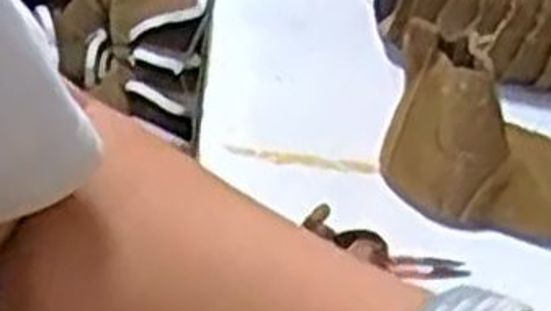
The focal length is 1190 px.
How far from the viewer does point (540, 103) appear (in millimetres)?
1290

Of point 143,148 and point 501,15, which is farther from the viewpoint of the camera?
point 501,15

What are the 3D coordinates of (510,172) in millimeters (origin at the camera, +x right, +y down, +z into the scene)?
(226, 16, 1165)

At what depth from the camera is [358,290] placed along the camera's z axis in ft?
1.16

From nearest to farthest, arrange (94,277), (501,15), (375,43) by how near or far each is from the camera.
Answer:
(94,277)
(501,15)
(375,43)

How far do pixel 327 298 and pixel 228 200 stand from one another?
5.9 cm

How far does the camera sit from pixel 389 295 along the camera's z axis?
1.145ft

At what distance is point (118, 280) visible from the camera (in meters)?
0.38

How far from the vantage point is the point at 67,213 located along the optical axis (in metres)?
0.39

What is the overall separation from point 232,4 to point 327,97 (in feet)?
0.63

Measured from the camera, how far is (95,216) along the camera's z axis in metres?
0.38

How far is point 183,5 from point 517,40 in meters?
1.35

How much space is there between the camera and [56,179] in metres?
0.37

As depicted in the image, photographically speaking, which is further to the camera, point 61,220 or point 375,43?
point 375,43

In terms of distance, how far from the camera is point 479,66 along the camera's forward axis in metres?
1.06

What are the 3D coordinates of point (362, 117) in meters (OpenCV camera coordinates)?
(0.108, -0.048, 1.489)

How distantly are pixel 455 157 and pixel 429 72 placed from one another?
80 mm

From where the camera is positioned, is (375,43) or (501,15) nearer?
(501,15)

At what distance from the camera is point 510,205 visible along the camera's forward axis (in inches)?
46.38

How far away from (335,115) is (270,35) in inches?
5.51

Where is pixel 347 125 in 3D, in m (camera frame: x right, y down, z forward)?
(0.090, -0.038, 1.497)

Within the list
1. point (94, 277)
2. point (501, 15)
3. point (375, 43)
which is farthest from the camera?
point (375, 43)
